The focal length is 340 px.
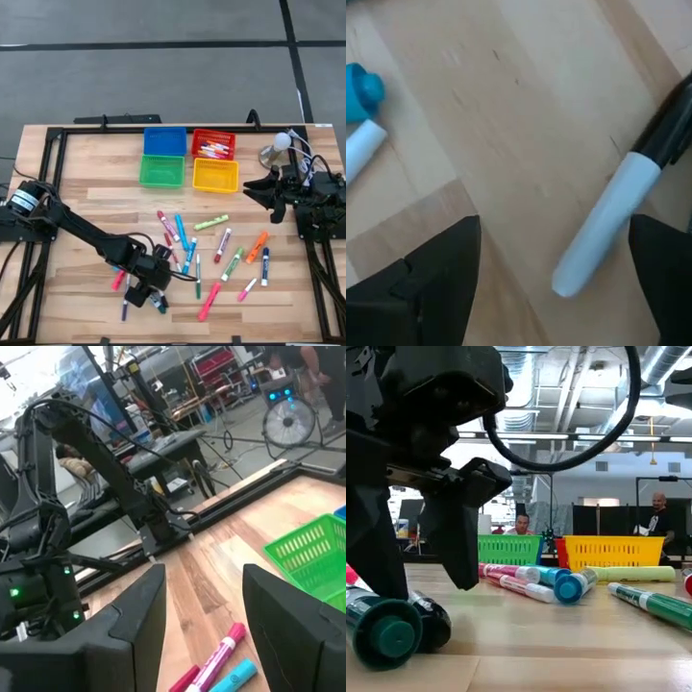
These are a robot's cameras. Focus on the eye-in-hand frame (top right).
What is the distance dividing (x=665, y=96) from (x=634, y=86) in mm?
12

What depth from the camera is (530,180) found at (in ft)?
0.388

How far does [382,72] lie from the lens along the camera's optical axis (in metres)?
0.126

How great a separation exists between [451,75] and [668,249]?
9.2cm

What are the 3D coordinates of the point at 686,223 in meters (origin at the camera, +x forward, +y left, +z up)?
(0.114, -0.057, -0.017)

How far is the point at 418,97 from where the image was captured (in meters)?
0.124

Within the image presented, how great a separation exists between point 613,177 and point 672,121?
0.026 meters

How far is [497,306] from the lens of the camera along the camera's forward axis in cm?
11.3

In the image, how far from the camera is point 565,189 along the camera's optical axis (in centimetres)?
11.7

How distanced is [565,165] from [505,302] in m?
0.050

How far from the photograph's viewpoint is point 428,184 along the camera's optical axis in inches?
4.71

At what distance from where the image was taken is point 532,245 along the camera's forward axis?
0.115 metres

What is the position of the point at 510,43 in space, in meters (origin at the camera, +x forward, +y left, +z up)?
(0.126, 0.003, 0.048)

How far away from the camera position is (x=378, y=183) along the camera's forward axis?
0.120 m

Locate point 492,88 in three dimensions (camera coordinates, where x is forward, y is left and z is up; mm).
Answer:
(124, 10, 31)

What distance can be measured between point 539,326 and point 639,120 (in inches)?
3.08

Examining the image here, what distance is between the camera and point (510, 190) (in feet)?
0.388

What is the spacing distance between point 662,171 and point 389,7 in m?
0.117
